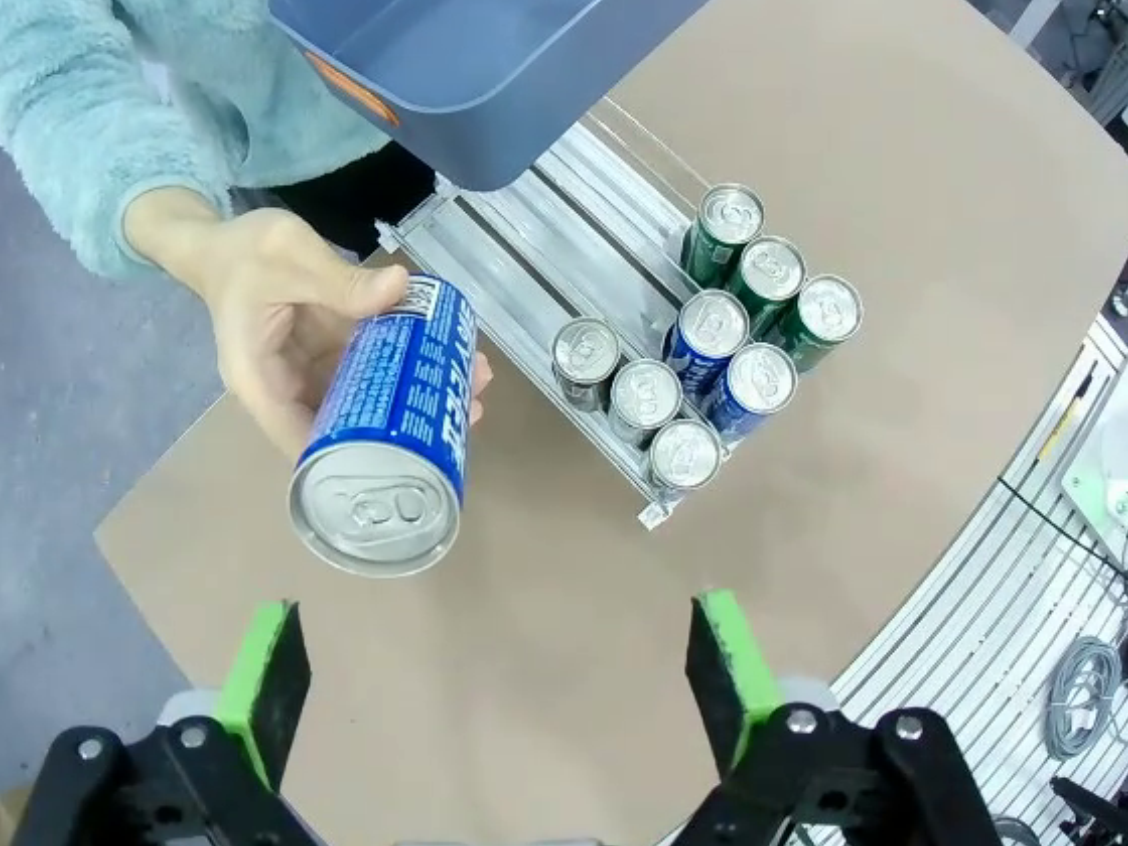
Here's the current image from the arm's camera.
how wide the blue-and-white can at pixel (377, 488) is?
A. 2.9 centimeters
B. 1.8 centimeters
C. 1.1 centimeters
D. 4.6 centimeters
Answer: D. 4.6 centimeters
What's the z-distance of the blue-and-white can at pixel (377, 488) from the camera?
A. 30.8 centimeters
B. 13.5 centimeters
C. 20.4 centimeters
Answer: C. 20.4 centimeters
